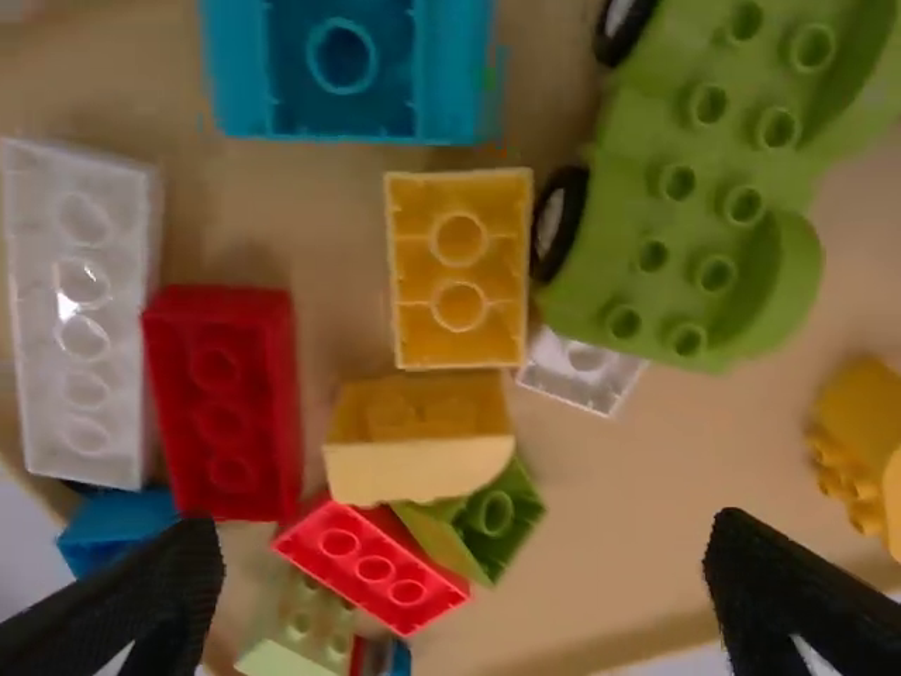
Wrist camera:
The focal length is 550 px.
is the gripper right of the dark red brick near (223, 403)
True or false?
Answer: true
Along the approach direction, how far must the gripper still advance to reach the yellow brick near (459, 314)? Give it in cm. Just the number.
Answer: 5.6
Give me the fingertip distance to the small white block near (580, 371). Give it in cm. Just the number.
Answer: 7.5
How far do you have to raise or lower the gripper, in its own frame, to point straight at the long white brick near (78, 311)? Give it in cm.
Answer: 1.8 up
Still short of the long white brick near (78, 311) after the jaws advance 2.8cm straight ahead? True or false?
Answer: true
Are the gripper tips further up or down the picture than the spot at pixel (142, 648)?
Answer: up
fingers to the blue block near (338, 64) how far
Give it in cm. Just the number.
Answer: 9.7
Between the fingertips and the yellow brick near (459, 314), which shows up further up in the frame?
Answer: the yellow brick near (459, 314)
